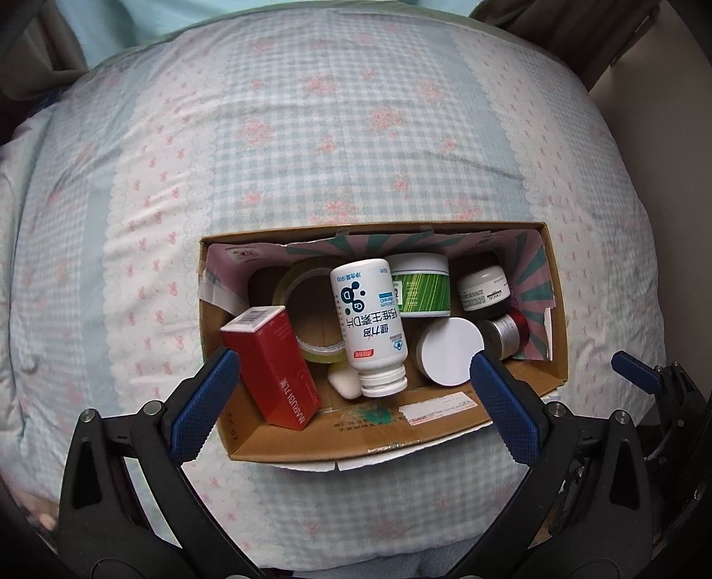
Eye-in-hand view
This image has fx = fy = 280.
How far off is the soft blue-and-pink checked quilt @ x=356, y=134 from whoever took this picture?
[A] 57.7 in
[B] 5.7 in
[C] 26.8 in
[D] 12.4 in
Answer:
D
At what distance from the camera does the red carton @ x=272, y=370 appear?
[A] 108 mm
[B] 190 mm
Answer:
B
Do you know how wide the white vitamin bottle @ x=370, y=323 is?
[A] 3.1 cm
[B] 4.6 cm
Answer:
B
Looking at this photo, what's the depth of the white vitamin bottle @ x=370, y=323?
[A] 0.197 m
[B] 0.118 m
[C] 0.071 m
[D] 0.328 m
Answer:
A
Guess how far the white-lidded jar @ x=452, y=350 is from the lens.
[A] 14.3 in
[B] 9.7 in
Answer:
B
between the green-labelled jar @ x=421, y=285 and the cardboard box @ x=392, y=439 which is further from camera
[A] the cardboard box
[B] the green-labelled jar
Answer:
B
